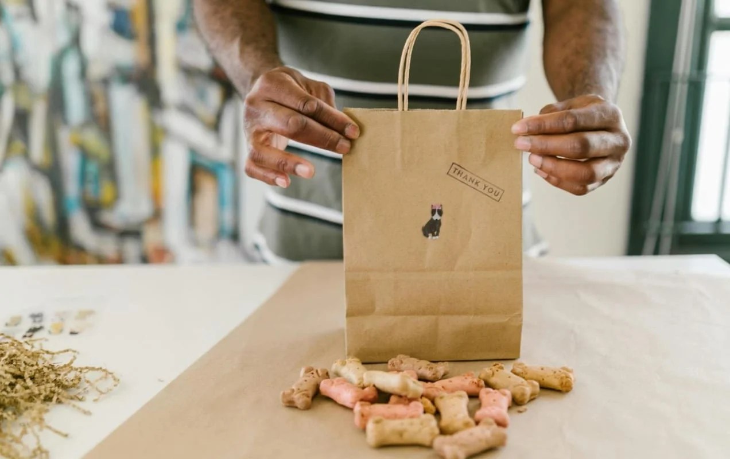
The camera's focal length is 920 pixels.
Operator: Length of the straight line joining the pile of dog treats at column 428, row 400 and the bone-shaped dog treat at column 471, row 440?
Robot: Roughly 0.069 m in a straight line.
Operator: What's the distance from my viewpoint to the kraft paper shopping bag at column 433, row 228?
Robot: 0.745 m.
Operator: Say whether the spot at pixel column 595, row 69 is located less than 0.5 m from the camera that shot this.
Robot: no
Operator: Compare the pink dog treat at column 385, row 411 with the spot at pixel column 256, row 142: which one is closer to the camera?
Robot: The pink dog treat at column 385, row 411 is closest.
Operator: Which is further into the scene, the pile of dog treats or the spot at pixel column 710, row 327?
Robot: the spot at pixel column 710, row 327
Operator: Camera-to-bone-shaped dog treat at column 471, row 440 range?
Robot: Approximately 0.628 m.
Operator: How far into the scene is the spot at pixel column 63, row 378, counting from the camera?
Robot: Somewhere near 0.727 m.
